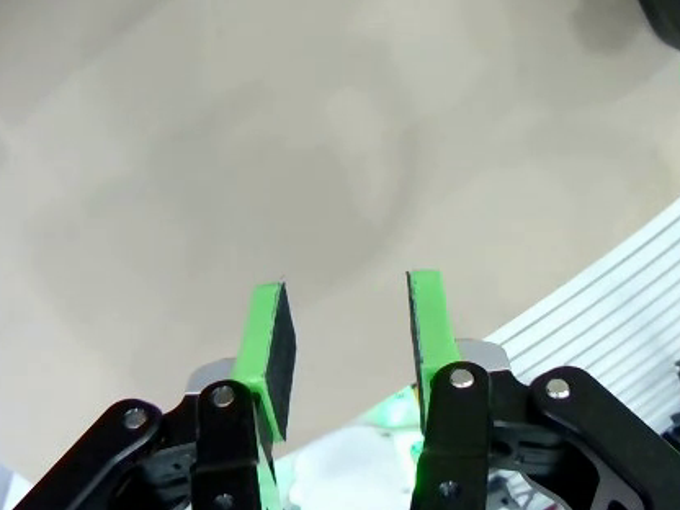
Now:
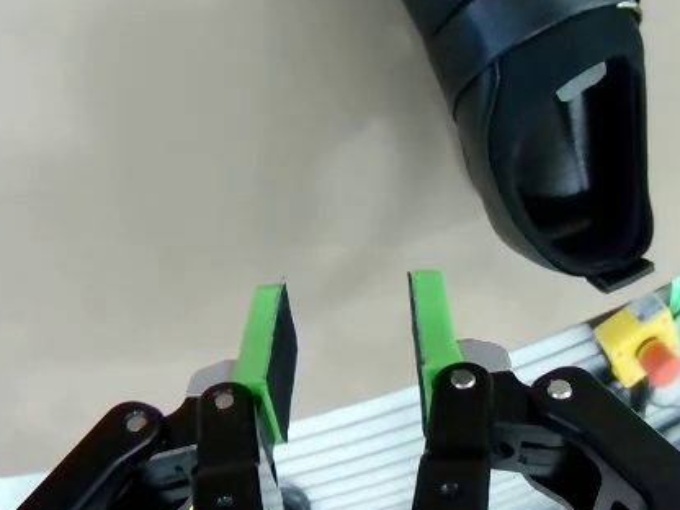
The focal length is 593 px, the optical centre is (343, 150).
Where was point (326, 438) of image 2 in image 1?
[576, 323]
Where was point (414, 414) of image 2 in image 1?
[642, 278]
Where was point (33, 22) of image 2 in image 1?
[329, 7]
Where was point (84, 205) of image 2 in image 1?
[396, 135]
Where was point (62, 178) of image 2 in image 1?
[376, 120]
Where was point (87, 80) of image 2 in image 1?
[381, 38]
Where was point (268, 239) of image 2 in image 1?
[533, 120]
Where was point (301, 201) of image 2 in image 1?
[549, 83]
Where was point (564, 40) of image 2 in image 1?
out of view
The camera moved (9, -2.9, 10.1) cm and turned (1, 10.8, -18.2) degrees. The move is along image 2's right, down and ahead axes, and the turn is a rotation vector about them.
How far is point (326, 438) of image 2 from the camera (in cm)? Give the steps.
Same point in image 1: (576, 323)
Lens distortion: too large to triangulate
Depth ≈ 55.7 cm
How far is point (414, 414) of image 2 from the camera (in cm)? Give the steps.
Same point in image 1: (642, 278)
Lens distortion: too large to triangulate
Depth ≈ 56.6 cm
